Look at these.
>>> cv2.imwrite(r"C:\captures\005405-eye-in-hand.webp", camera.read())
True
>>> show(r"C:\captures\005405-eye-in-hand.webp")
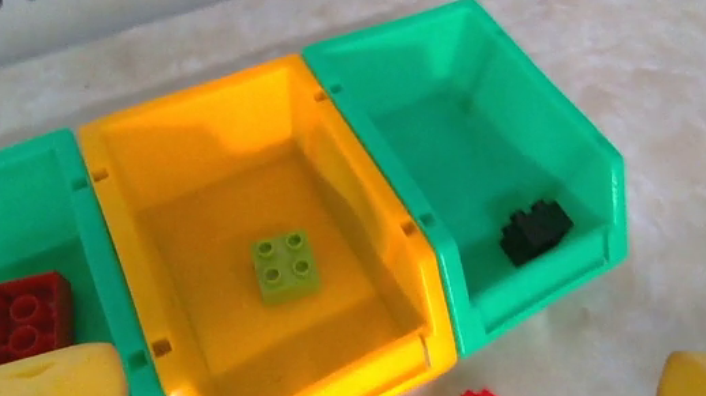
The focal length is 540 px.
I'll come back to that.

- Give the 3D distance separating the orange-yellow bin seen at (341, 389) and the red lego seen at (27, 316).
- Around 164 mm.
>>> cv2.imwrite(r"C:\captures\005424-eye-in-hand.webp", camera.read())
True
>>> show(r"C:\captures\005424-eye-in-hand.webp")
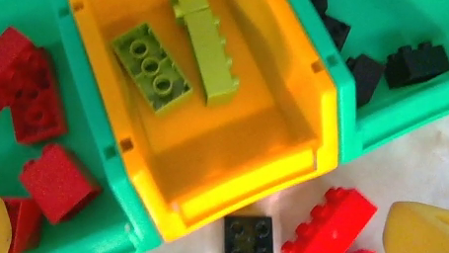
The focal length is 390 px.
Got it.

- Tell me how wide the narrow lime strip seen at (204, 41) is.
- Around 20 mm.
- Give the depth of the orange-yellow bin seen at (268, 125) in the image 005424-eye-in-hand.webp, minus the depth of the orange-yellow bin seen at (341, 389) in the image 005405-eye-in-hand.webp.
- 46 mm.
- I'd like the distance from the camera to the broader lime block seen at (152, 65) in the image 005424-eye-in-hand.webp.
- Around 283 mm.
